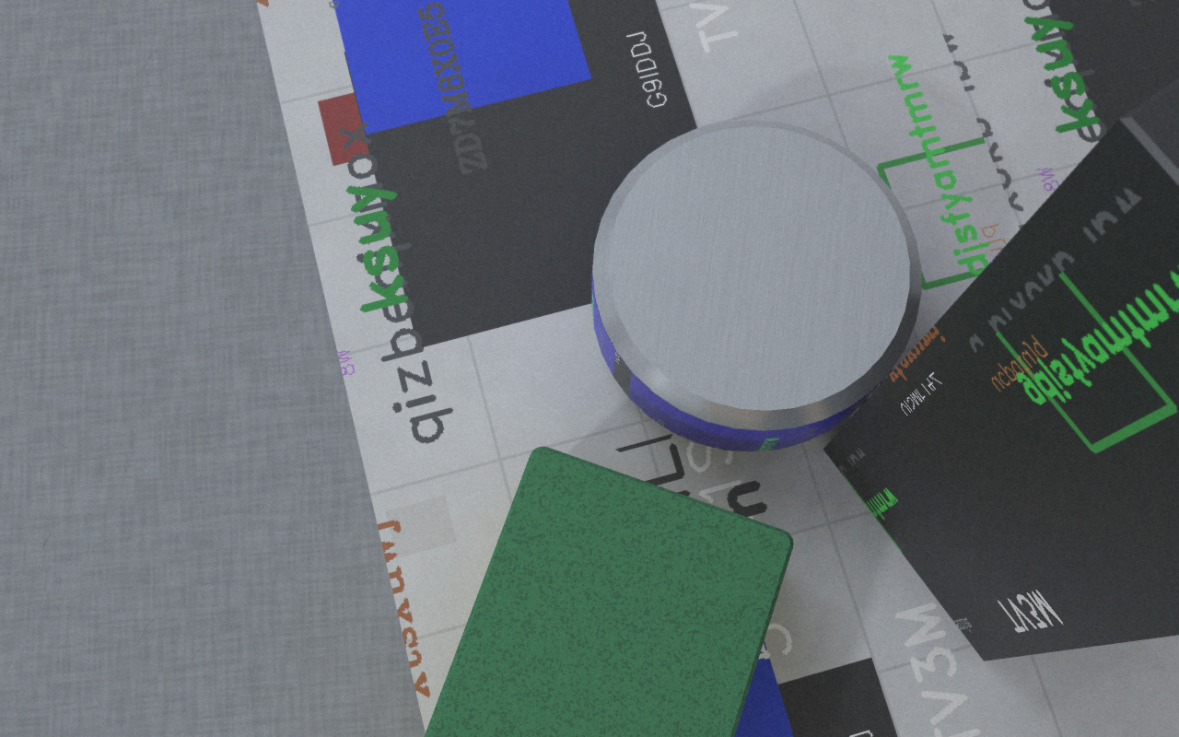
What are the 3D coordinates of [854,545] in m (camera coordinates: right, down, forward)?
(0.071, 0.047, 0.331)

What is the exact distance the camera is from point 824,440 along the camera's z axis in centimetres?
33.9

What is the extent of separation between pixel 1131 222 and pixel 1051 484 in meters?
0.078

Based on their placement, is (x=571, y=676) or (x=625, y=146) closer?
(x=571, y=676)

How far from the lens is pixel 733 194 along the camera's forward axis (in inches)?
12.62

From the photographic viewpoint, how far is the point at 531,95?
367 mm

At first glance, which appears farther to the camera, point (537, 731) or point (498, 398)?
point (498, 398)

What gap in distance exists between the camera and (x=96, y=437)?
0.340m

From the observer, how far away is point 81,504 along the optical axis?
0.335 meters

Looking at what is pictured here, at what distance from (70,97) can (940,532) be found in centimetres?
27.6

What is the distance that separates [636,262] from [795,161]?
0.050 meters

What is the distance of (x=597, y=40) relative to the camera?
372 millimetres

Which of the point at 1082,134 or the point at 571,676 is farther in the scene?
the point at 1082,134

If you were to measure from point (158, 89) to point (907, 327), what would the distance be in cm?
22.8

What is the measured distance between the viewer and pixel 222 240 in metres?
0.355

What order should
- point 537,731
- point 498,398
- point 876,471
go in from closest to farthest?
1. point 537,731
2. point 876,471
3. point 498,398

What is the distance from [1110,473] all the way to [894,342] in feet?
0.360

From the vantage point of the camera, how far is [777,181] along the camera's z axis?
322 mm

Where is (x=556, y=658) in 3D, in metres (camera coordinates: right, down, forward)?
(-0.008, 0.067, 0.286)

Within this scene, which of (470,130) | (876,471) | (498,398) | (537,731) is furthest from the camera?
(470,130)

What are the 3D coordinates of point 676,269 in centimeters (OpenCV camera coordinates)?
(2.2, -2.5, 31.5)

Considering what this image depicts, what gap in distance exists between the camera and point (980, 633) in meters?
0.312

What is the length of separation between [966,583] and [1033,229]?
0.460 feet
